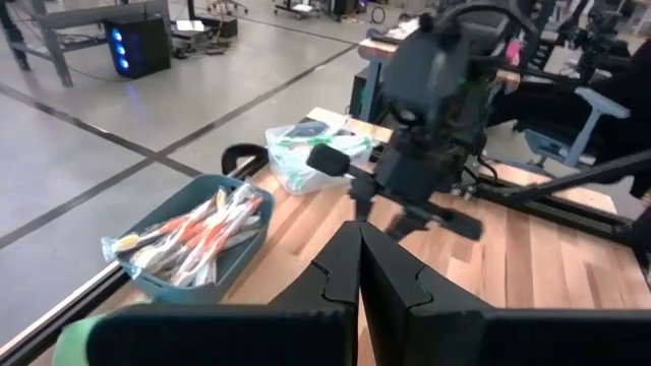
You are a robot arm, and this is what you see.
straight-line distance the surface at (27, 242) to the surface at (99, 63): 2.70 meters
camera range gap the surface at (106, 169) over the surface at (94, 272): 0.65 meters
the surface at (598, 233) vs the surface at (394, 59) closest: the surface at (394, 59)
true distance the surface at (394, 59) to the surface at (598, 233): 0.65 meters
